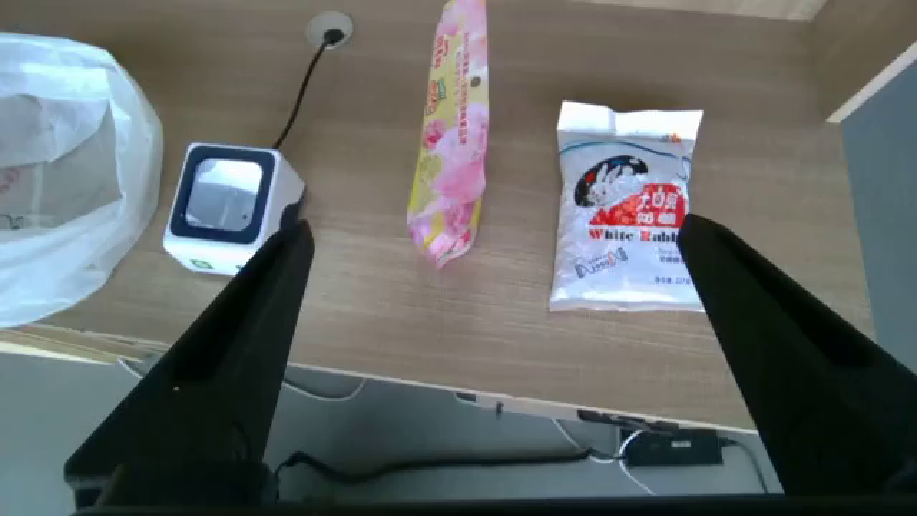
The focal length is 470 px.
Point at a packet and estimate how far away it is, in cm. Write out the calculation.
Position in the image: (625, 149)
Opposite edges: (626, 113), (626, 310)
Apparent size = 310 - 113 = 197 px
Actual size ~ 19.5 cm
Depth = focal length * actual size / apparent size = 470 * 19.5 / 197 = 46.5 cm
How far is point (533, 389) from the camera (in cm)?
41.4
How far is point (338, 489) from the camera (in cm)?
102.2
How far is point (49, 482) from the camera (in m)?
1.05
